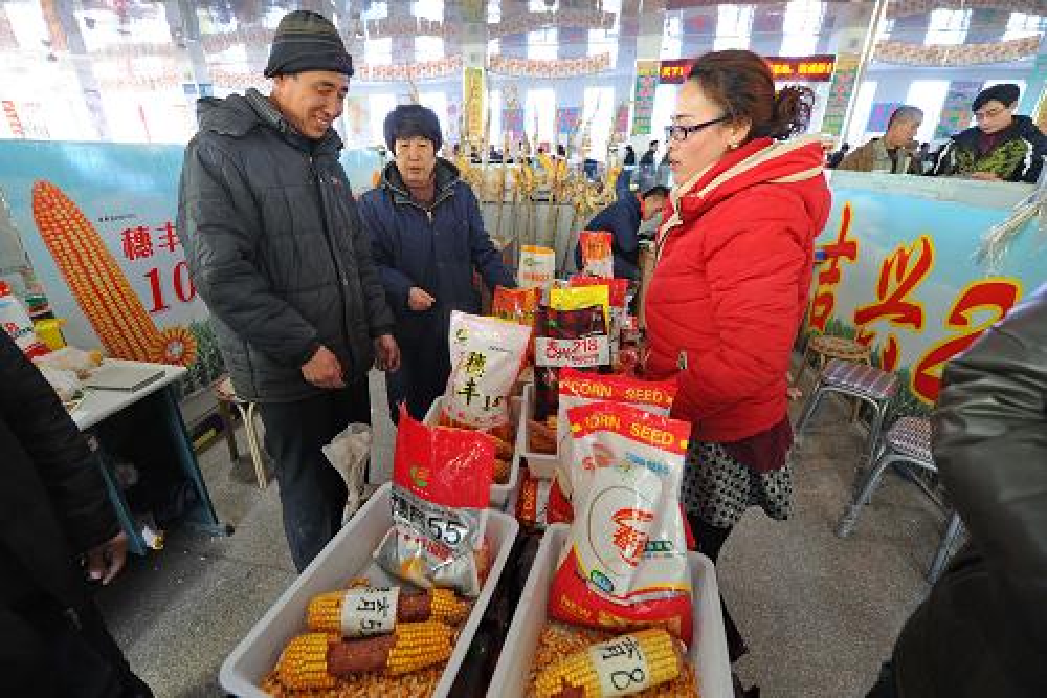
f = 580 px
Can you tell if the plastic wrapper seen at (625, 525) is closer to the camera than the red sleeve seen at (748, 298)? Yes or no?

Yes

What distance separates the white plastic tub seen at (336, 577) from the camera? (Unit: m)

0.906 m

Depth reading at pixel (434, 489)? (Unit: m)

0.881 m

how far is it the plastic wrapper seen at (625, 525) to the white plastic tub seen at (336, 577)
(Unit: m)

0.456 m

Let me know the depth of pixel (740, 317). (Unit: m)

1.057 m

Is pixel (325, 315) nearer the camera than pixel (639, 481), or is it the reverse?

Pixel (639, 481)

